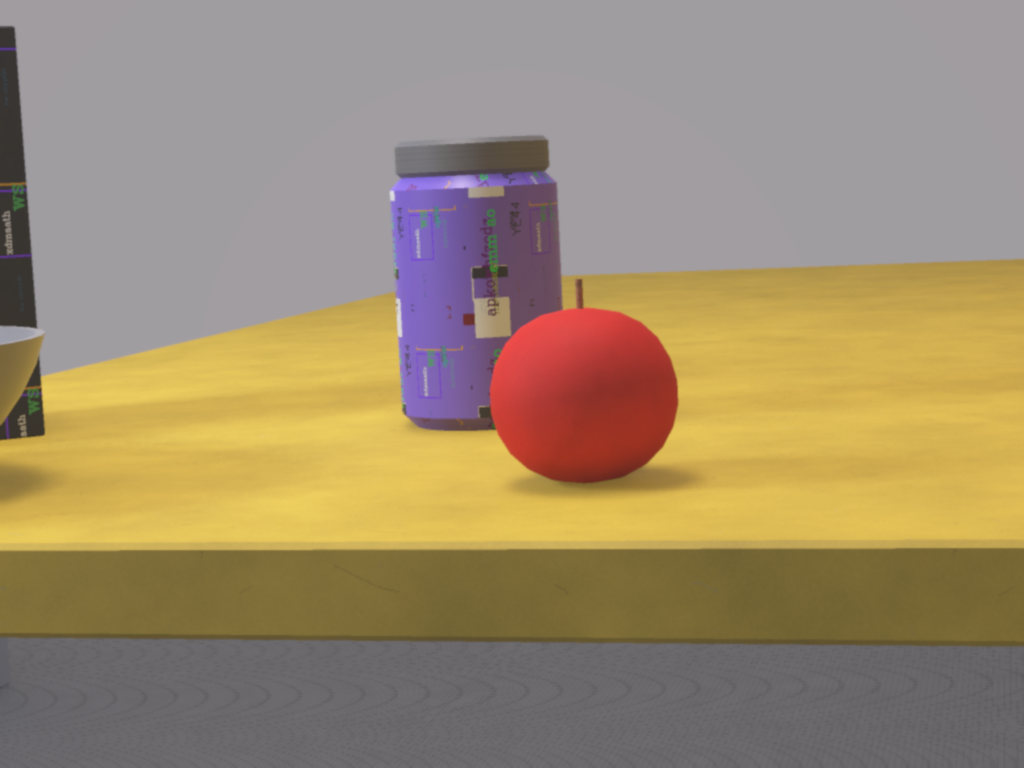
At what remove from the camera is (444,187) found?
2.703ft

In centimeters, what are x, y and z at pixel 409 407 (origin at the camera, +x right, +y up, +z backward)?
(-4.3, -1.0, -85.0)

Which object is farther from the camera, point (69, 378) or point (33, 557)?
point (69, 378)

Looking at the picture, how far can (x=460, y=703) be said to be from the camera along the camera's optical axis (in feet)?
11.873

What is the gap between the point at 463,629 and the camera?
59.1 cm

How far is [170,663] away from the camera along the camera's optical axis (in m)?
4.030

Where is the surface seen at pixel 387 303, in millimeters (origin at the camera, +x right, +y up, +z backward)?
(-105, 68, -1696)

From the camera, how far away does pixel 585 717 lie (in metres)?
3.486

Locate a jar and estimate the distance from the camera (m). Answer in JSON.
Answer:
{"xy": [469, 267], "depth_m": 0.825}

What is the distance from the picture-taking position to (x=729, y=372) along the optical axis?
101.7 cm

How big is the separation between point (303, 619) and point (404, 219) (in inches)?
10.77

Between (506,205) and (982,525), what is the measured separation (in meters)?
0.307

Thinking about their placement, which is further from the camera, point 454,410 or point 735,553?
point 454,410

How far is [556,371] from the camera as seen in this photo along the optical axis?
0.658 m

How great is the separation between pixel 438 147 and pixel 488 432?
0.119 m

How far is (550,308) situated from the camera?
2.767 ft

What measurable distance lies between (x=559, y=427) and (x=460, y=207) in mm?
189

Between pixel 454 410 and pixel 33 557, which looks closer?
pixel 33 557
